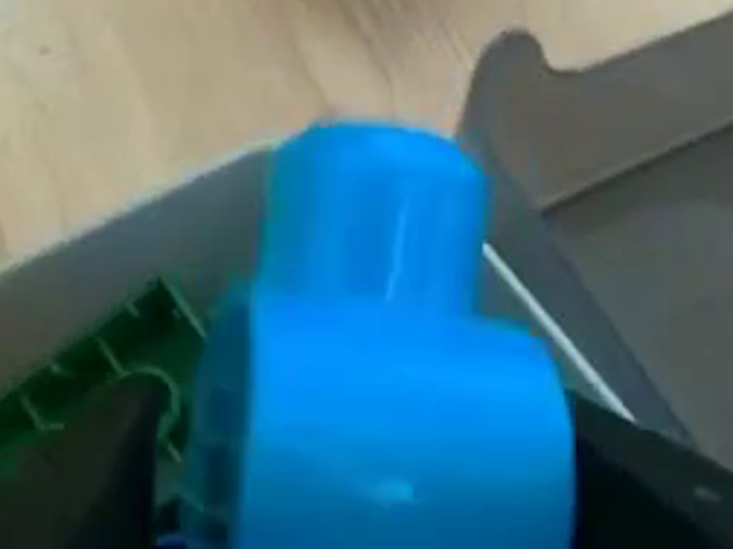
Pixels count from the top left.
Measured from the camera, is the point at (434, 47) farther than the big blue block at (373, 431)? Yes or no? yes
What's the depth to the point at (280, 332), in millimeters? 88 millimeters
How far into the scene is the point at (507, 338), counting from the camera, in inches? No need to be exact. 4 inches
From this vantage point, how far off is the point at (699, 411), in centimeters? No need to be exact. 23 centimeters
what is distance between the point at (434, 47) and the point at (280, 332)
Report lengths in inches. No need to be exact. 8 inches
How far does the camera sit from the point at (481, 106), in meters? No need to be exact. 0.18 meters
